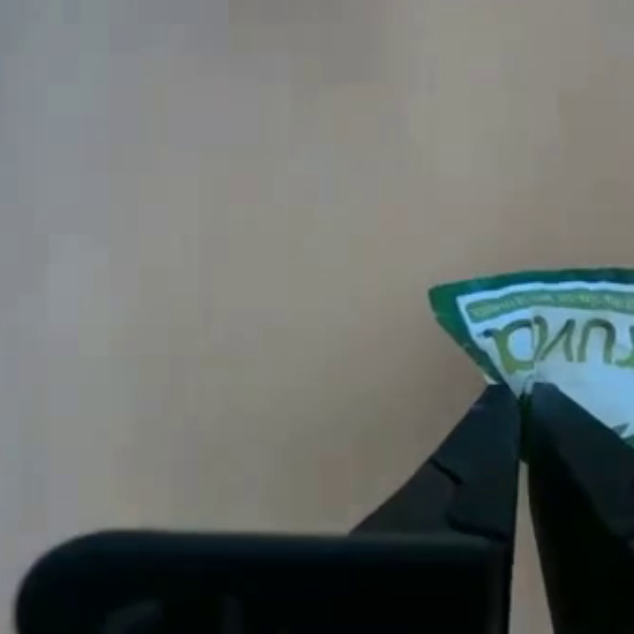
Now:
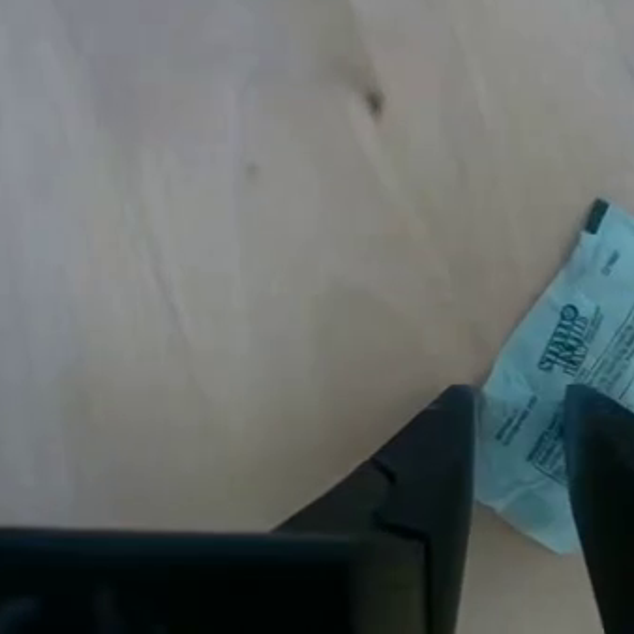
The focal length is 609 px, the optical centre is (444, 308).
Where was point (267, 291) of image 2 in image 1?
out of view
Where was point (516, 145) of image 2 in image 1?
out of view
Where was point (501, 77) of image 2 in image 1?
out of view
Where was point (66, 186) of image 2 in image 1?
out of view
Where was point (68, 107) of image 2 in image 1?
out of view
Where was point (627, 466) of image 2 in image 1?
on the gripper
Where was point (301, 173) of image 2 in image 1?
out of view
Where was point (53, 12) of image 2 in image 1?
out of view
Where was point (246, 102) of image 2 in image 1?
out of view
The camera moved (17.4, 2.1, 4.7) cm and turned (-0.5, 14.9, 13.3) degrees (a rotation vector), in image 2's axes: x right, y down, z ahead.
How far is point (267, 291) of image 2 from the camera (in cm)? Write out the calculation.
Same point in image 1: out of view, so can't triangulate
Estimated depth ≈ 10.6 cm
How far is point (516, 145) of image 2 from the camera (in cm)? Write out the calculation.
Same point in image 1: out of view, so can't triangulate
Estimated depth ≈ 11.4 cm
